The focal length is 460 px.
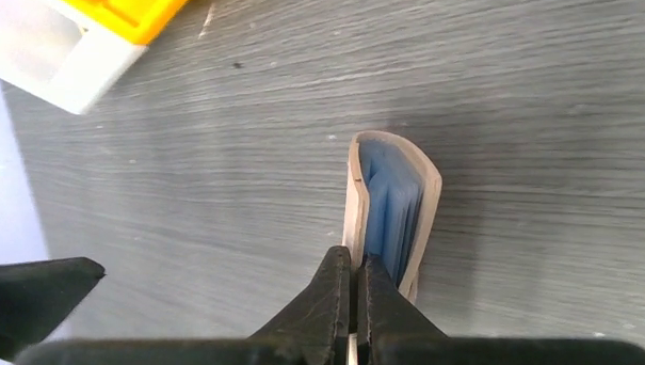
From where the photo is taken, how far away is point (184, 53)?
12.15 inches

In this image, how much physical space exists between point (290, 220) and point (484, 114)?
13.5cm

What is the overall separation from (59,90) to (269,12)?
0.189m

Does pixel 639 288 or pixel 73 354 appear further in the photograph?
pixel 639 288

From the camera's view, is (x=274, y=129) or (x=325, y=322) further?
(x=274, y=129)

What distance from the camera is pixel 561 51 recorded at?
15.4 cm

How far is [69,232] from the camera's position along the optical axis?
0.543 m

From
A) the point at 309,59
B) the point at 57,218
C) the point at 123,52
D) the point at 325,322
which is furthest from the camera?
the point at 57,218

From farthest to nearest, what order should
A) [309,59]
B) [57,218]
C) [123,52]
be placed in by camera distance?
[57,218], [123,52], [309,59]

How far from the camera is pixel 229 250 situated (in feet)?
1.069

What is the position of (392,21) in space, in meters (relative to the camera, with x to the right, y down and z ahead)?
(0.030, -0.068, 0.198)

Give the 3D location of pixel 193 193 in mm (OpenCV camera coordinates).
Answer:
(-91, 8, 341)

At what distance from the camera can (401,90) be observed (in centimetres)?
20.2

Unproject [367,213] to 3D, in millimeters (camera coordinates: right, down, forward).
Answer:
(13, 9, 130)

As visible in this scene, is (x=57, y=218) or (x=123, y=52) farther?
(x=57, y=218)

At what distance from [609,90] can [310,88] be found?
0.138 m

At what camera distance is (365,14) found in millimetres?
207

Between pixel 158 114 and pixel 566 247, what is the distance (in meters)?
0.289

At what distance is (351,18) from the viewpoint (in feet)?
0.699

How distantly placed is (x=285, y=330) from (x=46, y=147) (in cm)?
53.7

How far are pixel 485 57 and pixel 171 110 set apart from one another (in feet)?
0.764

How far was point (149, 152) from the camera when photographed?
371 millimetres

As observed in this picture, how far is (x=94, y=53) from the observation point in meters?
0.304
